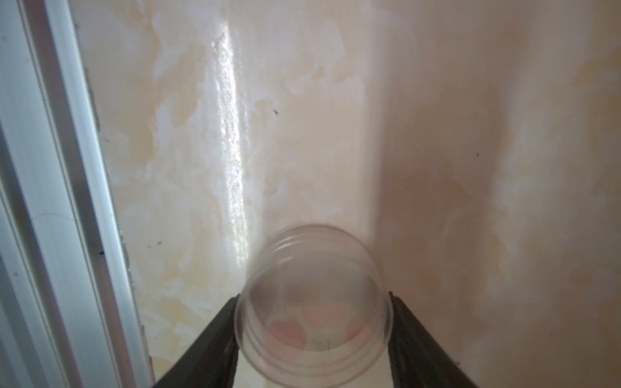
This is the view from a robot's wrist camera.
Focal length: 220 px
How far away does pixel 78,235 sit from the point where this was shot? 10.0 centimeters, roughly.
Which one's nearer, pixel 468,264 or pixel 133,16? Pretty sure it's pixel 133,16.
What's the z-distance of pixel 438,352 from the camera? About 6.6 centimeters from the camera.
